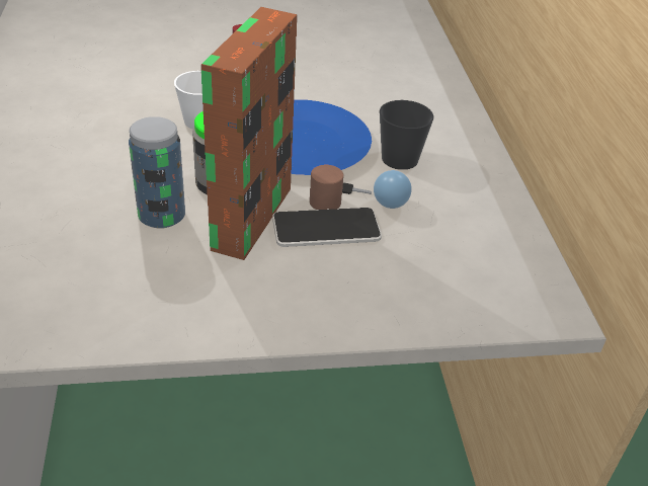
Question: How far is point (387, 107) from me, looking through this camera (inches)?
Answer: 49.9 inches, roughly.

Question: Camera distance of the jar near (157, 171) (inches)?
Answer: About 41.5 inches from the camera.

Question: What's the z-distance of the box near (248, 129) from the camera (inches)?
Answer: 37.8 inches or so.

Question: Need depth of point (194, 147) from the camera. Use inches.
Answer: Its depth is about 45.2 inches.

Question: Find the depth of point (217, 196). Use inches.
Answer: Approximately 40.3 inches.

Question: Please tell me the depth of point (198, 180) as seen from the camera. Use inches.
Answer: It's 46.4 inches away.

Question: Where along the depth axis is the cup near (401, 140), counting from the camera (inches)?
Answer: Its depth is about 48.3 inches.

